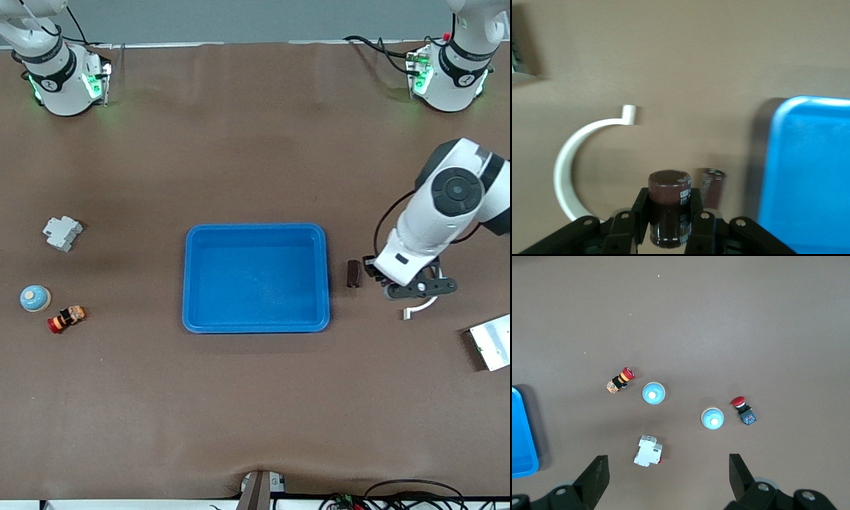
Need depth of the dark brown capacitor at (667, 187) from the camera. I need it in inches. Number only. 5.2
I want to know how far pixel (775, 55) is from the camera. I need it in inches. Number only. 10.7
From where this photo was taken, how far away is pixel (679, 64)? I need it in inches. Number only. 10.7
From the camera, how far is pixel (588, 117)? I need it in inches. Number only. 10.9
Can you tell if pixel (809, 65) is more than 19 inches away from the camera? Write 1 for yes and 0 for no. 0
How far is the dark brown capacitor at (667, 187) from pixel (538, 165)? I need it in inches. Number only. 9.7
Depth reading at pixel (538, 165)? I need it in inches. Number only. 11.2
